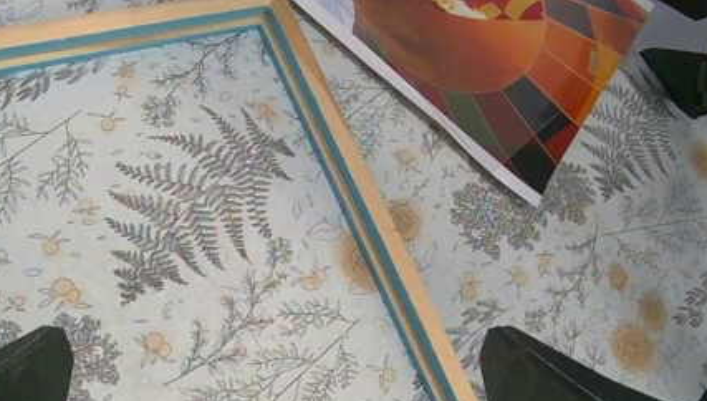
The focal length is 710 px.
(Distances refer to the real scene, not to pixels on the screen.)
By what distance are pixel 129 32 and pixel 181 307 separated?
0.18 meters

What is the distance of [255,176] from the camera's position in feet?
1.52

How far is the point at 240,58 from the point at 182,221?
0.13 meters

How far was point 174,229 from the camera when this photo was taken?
1.398 feet

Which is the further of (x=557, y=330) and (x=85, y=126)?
(x=557, y=330)

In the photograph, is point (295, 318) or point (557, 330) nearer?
point (295, 318)

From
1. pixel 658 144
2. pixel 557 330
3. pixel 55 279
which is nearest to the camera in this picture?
pixel 55 279

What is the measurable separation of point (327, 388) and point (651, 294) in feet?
0.95

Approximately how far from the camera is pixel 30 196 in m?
0.40

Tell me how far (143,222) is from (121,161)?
42 millimetres

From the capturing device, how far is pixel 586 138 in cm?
61.1

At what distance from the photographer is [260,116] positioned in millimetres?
485

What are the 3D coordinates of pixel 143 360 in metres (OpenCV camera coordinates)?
(-0.119, 0.090, 0.388)

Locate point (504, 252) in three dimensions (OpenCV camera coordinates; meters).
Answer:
(0.108, 0.039, 0.527)

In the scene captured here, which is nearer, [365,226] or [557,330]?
[365,226]

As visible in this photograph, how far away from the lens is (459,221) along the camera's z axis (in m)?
0.52

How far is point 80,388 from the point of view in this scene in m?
0.37

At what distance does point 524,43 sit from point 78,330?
42.8 cm

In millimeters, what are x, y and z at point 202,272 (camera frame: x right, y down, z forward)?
(-92, 44, 423)

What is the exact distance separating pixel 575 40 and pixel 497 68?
99 millimetres

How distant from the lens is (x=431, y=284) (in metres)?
0.49

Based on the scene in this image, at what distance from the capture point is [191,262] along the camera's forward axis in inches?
16.64

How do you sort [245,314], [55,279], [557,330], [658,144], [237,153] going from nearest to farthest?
[55,279] → [245,314] → [237,153] → [557,330] → [658,144]
